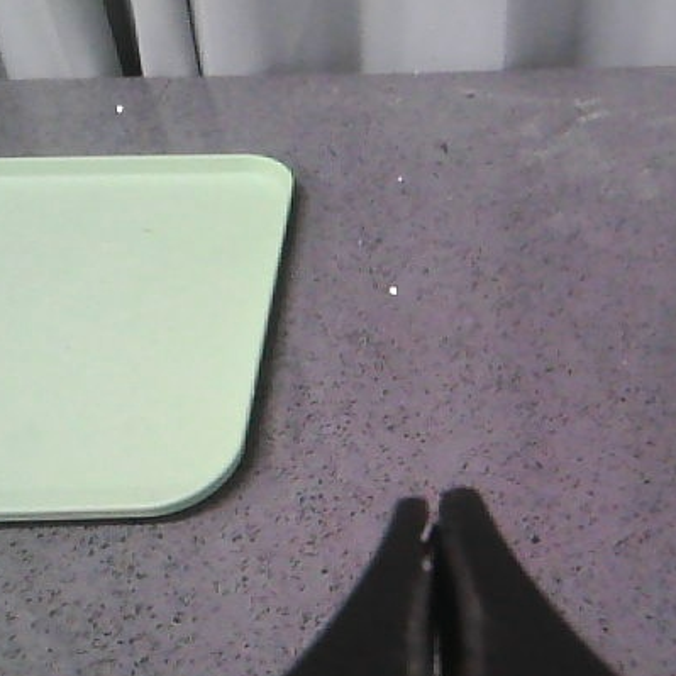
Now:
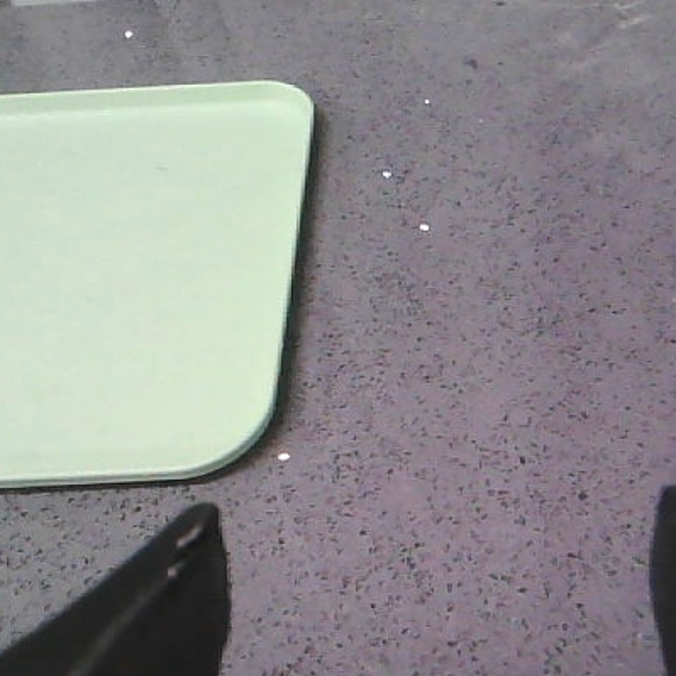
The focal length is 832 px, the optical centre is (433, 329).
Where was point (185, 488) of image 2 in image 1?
[152, 526]
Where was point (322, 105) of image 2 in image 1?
[302, 179]
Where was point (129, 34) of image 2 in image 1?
[120, 109]
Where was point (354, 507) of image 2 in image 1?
[317, 547]
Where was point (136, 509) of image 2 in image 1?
[104, 545]
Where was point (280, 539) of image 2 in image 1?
[243, 576]
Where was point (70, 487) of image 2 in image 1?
[40, 522]
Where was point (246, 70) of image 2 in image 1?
[231, 145]
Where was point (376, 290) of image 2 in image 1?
[346, 346]
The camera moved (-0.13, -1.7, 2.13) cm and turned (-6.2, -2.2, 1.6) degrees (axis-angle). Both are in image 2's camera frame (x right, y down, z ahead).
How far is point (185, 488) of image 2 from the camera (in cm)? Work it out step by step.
Match in image 1: (152, 526)
Lens distortion: small
Corrected for the turn = (152, 526) rotated by (6.2, 2.2, -1.6) degrees = (196, 438)
Disparity in y = 438 − 488 = -50 px
Pixels from centre = 438 − 329 = 109 px
Depth = (focal length × move down − pixels from centre × move ahead) / disparity = (832 × (-1.7) − 109 × 2.13) / (-50) = (-1414.4 − 232.17) / (-50) = -1646.57 / (-50) = 32.9 cm
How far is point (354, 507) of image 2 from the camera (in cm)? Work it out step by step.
Match in image 1: (317, 547)
Lens distortion: small
Corrected for the turn = (317, 547) rotated by (6.2, 2.2, -1.6) degrees = (356, 455)
Disparity in y = 455 − 507 = -52 px
Pixels from centre = 455 − 329 = 126 px
Depth = (focal length × move down − pixels from centre × move ahead) / disparity = (832 × (-1.7) − 126 × 2.13) / (-52) = (-1414.4 − 268.38) / (-52) = -1682.78 / (-52) = 32.4 cm
